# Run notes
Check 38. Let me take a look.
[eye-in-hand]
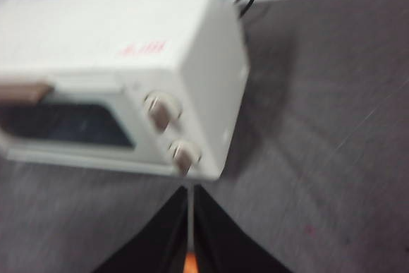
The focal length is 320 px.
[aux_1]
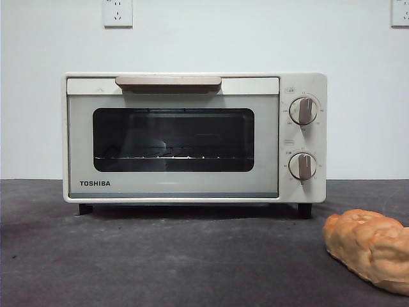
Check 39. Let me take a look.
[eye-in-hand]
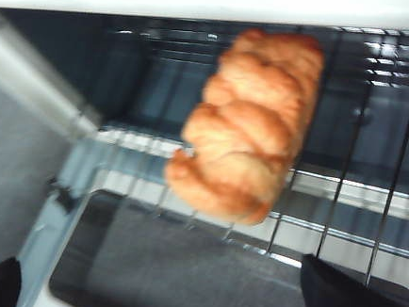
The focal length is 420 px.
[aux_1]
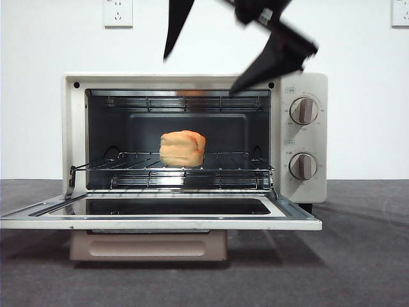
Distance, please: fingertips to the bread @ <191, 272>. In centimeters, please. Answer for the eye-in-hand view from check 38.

The bread @ <191, 272> is 22.8 centimeters away.

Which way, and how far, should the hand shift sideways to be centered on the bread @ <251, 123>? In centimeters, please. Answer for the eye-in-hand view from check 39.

About 4.2 centimeters to the right.

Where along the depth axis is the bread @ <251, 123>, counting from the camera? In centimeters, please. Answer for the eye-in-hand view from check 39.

The depth is 19.8 centimeters.

